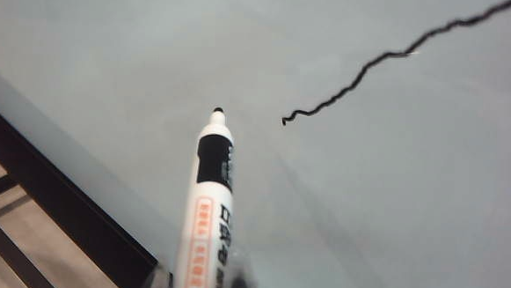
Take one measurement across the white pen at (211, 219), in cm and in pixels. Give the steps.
True size: about 1.3 cm
Edge pixels: (185, 216), (231, 222)
Apparent size = sqrt((231 - 185)^2 + (222 - 216)^2) = 46 px
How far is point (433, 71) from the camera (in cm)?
14.7
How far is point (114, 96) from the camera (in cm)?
29.5
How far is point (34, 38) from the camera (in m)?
0.345
